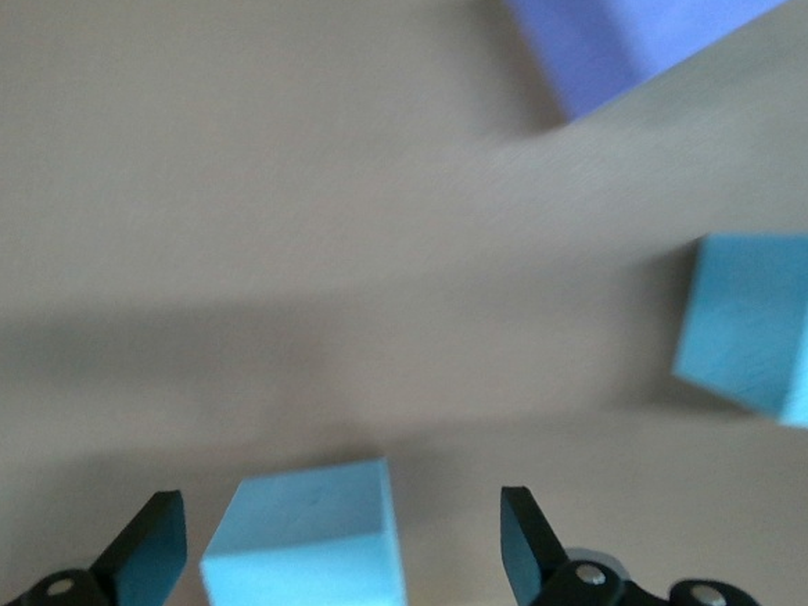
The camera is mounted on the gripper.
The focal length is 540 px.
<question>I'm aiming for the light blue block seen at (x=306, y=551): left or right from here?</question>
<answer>Left.</answer>
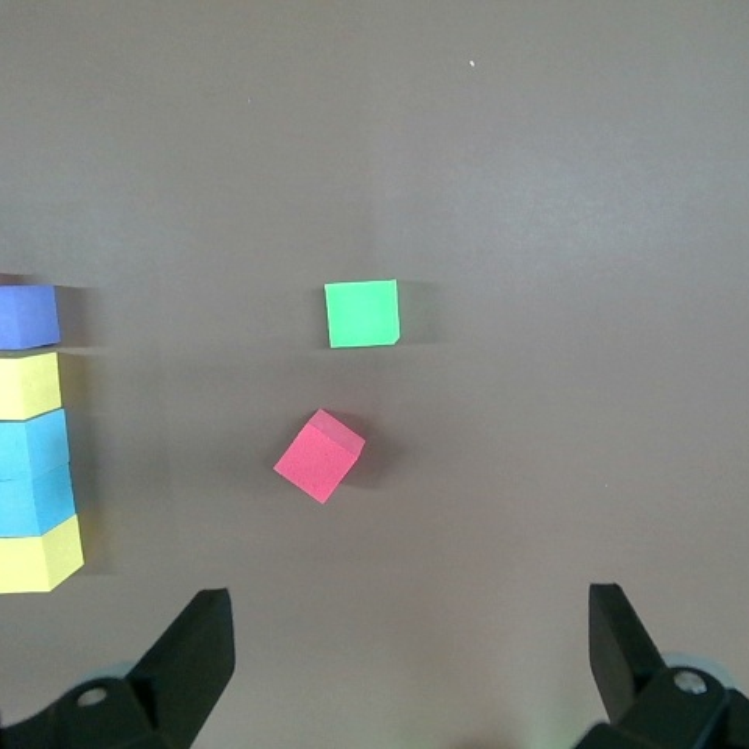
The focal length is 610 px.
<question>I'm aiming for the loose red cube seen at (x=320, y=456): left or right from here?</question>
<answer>Left.</answer>
